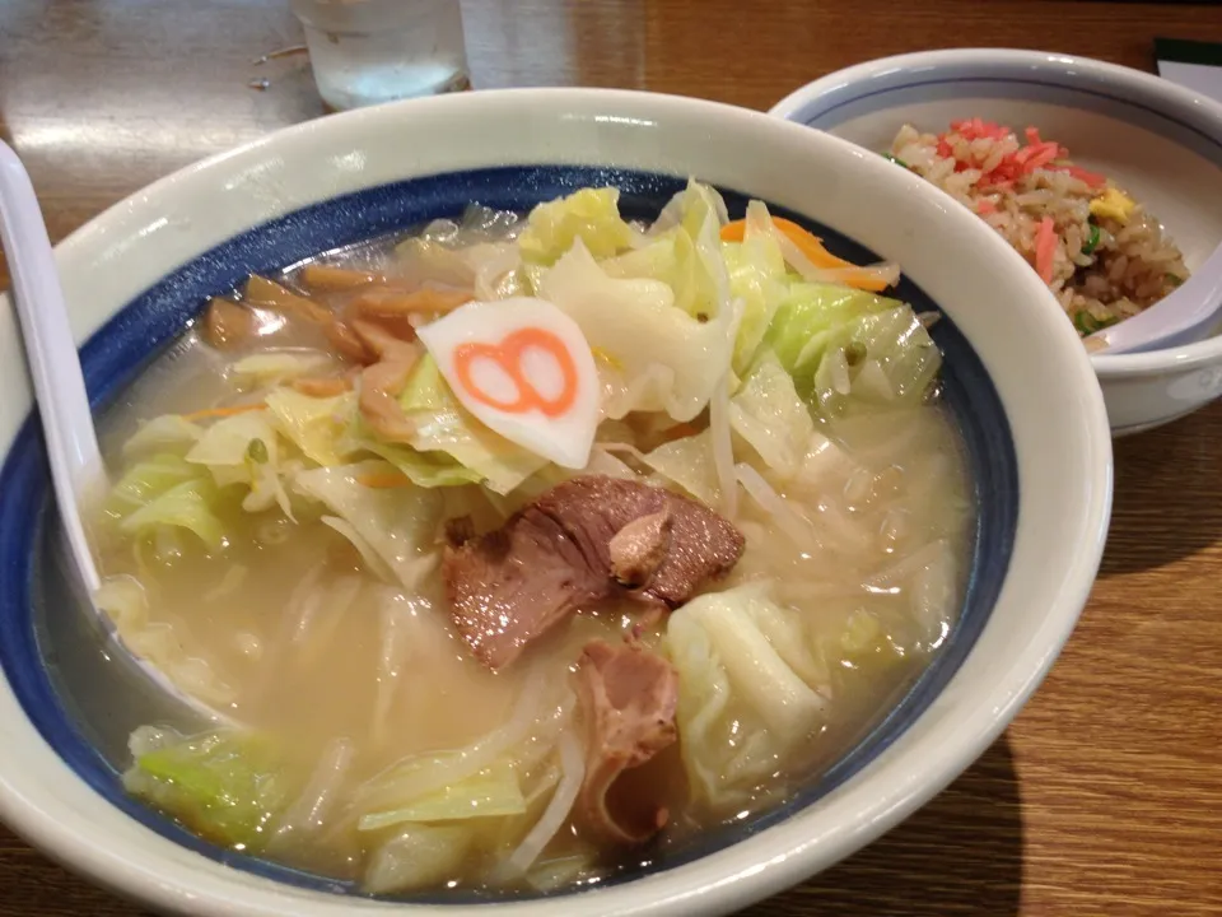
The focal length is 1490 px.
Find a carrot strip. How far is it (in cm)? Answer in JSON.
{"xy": [814, 254], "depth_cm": 33.9}
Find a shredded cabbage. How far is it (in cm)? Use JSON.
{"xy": [736, 693], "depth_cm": 27.5}
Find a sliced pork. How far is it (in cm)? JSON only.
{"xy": [579, 559], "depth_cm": 29.8}
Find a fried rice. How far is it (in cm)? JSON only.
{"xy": [1052, 215], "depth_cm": 40.9}
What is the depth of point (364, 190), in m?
0.364
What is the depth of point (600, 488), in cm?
30.1
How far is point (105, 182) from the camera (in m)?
0.480
